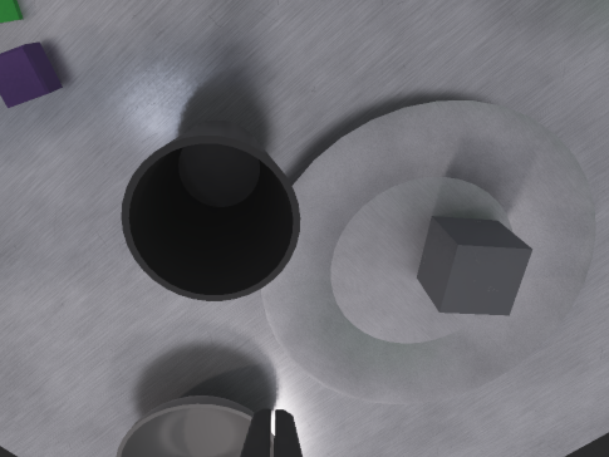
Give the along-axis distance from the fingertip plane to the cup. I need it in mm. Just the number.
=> 188
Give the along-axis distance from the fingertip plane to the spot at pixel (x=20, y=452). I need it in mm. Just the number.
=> 190
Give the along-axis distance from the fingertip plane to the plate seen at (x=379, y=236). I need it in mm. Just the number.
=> 206
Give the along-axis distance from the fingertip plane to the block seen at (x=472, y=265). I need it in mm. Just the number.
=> 168
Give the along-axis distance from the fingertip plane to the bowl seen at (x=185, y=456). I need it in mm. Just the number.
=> 196
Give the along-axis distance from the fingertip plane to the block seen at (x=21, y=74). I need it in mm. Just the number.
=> 172
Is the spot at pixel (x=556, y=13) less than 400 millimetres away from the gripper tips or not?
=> yes
